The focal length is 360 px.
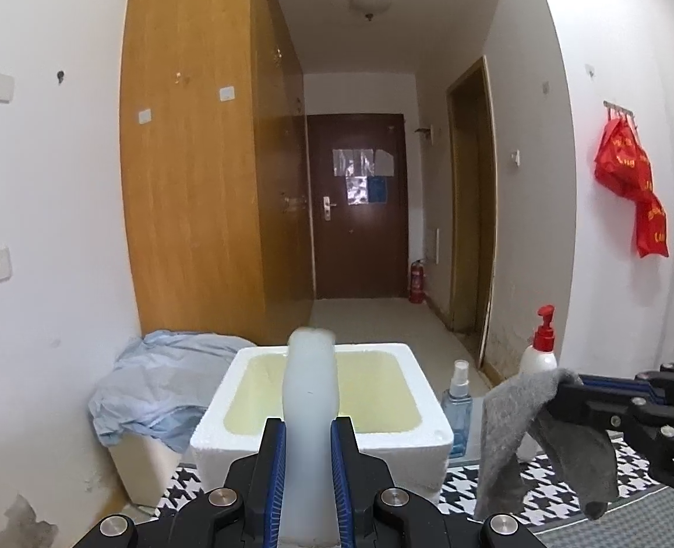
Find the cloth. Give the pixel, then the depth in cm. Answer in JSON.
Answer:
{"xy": [514, 425], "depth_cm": 14.1}

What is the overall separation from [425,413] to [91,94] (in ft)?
4.922

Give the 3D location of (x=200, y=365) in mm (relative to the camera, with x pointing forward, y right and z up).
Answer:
(1195, -491, -320)

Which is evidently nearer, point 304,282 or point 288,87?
point 288,87

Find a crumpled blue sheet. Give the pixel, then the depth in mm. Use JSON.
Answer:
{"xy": [165, 385], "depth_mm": 1064}

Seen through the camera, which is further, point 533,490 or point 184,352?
point 184,352

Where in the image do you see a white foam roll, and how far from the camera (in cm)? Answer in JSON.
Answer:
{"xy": [310, 390], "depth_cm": 12.7}

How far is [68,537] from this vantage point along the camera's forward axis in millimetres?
666

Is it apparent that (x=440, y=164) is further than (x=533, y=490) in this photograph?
Yes

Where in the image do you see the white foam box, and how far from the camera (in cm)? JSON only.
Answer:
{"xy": [427, 431], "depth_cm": 21.8}

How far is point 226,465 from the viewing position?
202mm

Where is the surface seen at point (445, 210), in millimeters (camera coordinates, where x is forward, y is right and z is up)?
(3040, 951, 581)

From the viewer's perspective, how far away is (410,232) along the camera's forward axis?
3.869 metres

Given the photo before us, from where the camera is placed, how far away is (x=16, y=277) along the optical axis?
2.326 feet

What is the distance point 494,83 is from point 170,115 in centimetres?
175.0

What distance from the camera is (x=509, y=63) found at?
1553mm

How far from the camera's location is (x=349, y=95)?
360.1 centimetres

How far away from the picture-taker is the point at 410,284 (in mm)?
3815

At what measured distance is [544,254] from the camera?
4.875ft

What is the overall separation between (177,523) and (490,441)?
0.143 metres

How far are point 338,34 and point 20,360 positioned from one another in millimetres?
3132
